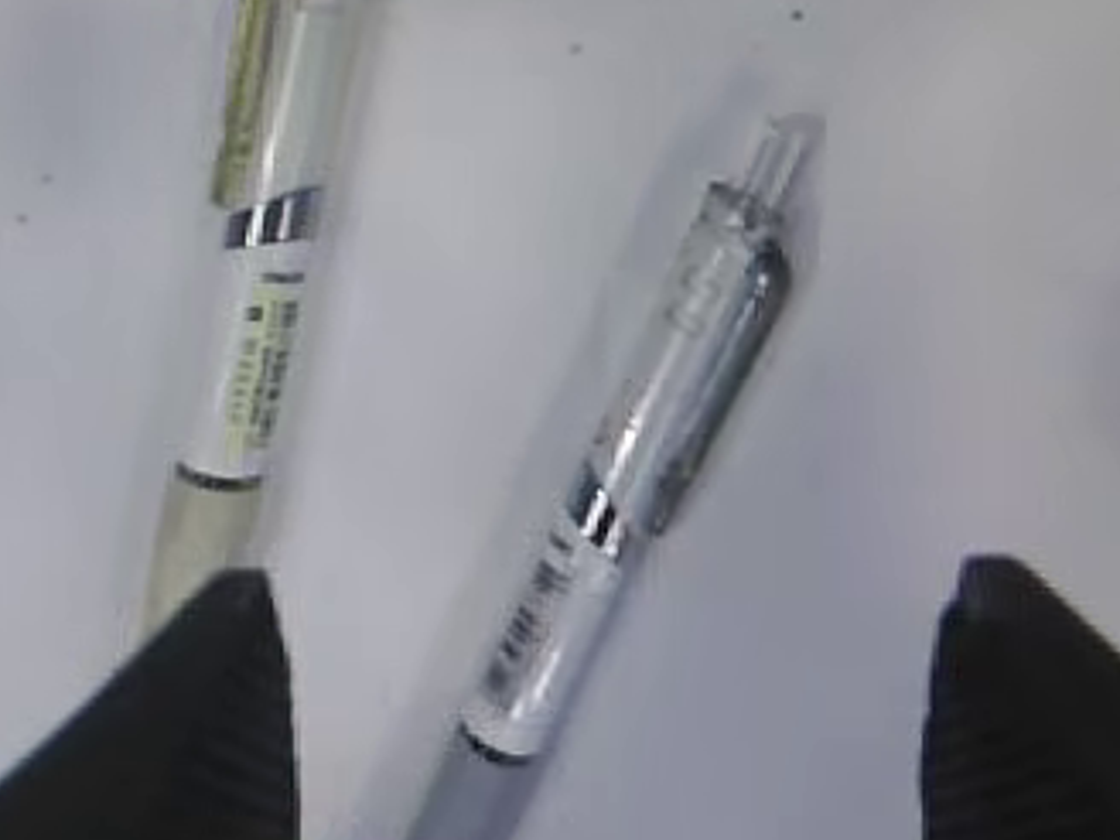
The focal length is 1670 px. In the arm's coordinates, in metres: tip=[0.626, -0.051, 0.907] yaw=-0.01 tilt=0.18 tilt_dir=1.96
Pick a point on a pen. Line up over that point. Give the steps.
Pen: at (725, 291)
Going straight down, the gripper lands at: (637, 236)
Offset right in the image ≈ 0.012 m
Offset up in the image ≈ -0.005 m
Image right, in the arm's axes = (cos(yaw), sin(yaw)) = (cos(-0.01), sin(-0.01)) = (1.000, -0.010)
Image up, in the arm's axes = (-sin(yaw), cos(yaw)) = (0.010, 1.000)
Move = offset right × image right + offset up × image up = 0.012 × (1.000, -0.010) + (-0.005) × (0.010, 1.000) = (0.012, -0.005) m
Goal = tip + move = (0.626, -0.051) + (0.012, -0.005) = (0.638, -0.056) m
Distance to move = √(0.012² + (-0.005)²) = 0.013 m
Lined up to begin with (within 0.02 m)? 0.013 < 0.02, so yes
